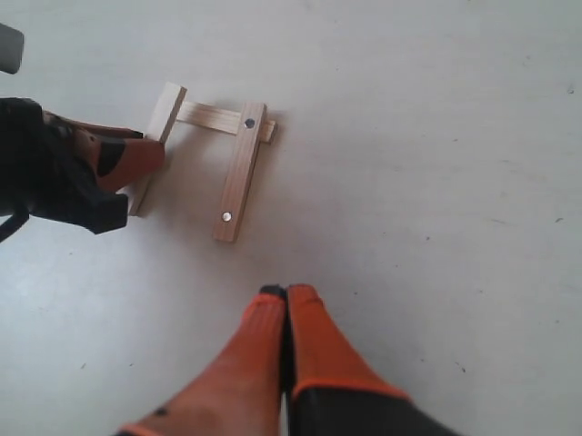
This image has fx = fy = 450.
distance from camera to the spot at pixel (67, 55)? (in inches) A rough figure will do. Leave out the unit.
17
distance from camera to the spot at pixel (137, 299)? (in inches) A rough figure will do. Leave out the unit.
13
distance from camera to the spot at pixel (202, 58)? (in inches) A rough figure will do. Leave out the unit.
15
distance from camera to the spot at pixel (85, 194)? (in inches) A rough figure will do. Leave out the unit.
9
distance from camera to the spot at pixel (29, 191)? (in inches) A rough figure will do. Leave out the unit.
9
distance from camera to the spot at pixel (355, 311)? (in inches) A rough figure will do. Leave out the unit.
12
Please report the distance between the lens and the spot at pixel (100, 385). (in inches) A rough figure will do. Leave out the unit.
13
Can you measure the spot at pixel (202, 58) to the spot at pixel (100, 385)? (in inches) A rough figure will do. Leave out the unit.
11
